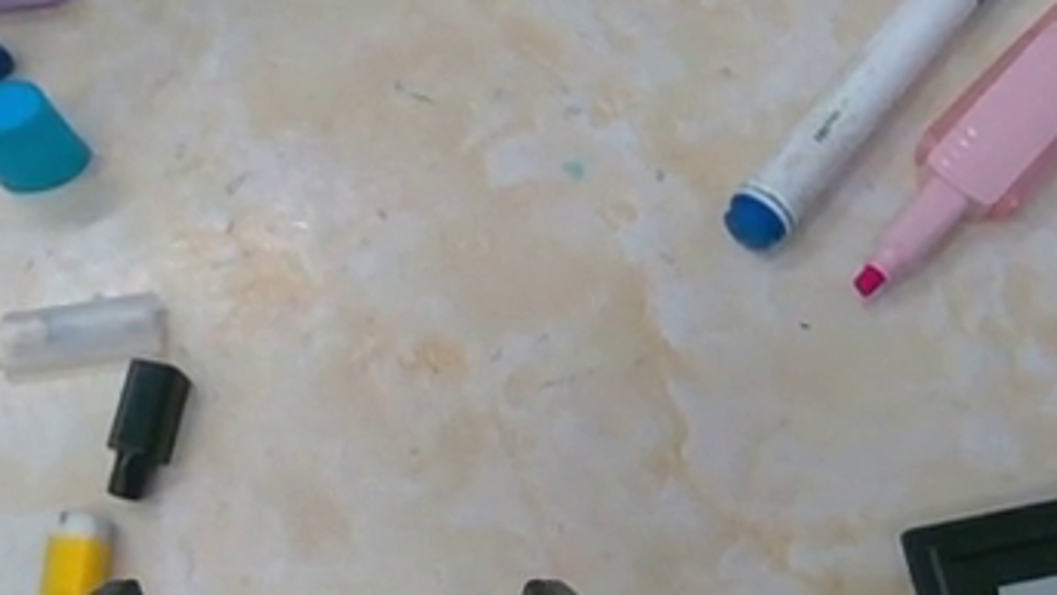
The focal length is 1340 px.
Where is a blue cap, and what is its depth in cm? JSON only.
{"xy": [10, 127], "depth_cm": 32.9}
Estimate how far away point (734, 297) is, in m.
0.32
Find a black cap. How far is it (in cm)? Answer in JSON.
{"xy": [155, 383], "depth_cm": 32.3}
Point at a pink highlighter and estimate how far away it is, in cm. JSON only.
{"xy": [1018, 121], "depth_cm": 30.3}
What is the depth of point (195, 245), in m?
0.34
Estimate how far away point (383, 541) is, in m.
0.31
